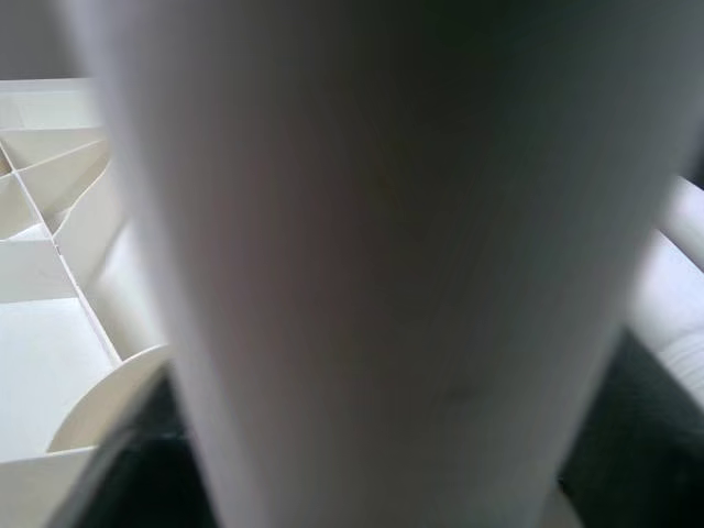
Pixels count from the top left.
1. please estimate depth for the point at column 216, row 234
51 millimeters.
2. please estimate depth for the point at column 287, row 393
61 millimeters.
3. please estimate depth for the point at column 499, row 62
46 millimeters.
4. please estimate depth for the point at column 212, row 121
48 millimeters.
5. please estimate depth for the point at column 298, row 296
54 millimeters.
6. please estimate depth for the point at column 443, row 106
47 millimeters.
